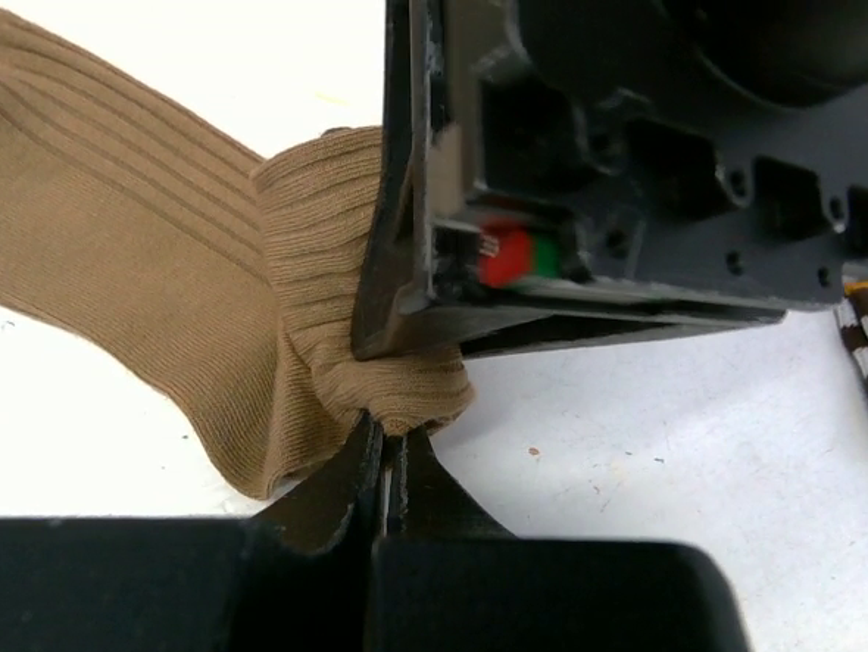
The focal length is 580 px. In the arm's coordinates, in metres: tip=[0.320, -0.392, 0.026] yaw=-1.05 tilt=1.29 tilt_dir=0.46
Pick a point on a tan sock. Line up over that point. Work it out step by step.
Tan sock: at (105, 220)
Going straight down, the gripper lands at: (395, 425)
Offset right in the picture ≈ -0.084 m
Offset up in the picture ≈ 0.056 m
Picture right, in the arm's axes = (cos(yaw), sin(yaw)) = (cos(-1.05), sin(-1.05)) = (0.498, -0.867)
Picture up, in the arm's axes = (-sin(yaw), cos(yaw)) = (0.867, 0.498)
Move = offset right × picture right + offset up × picture up = -0.084 × (0.498, -0.867) + 0.056 × (0.867, 0.498) = (0.007, 0.101) m
Target = tip + move = (0.320, -0.392) + (0.007, 0.101) = (0.327, -0.291) m
Distance to move = √(0.007² + 0.101²) = 0.101 m
Lined up already (within 0.02 m)? 0.101 ≥ 0.02, so no
